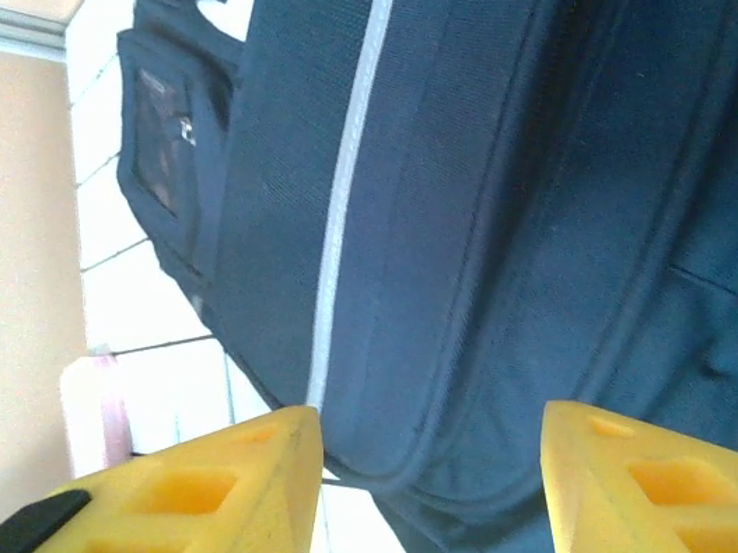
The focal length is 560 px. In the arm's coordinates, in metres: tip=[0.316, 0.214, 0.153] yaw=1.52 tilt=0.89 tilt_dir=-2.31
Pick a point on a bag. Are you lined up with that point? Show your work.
Bag: at (364, 144)
Where the gripper would land if lowered straight down: (636, 359)
Gap right in the image ≈ -0.061 m
Gap up in the image ≈ 0.063 m
Image right, in the arm's axes = (cos(yaw), sin(yaw)) = (cos(1.52), sin(1.52)) = (0.051, 0.999)
Image up, in the arm's axes = (-sin(yaw), cos(yaw)) = (-0.999, 0.051)
Move = gap right × image right + gap up × image up = -0.061 × (0.051, 0.999) + 0.063 × (-0.999, 0.051) = (-0.066, -0.058) m
Target = tip + move = (0.316, 0.214) + (-0.066, -0.058) = (0.250, 0.156) m
Distance to move = √((-0.066)² + (-0.058)²) = 0.088 m
Lined up (within 0.02 m)? 0.088 ≥ 0.02, so no
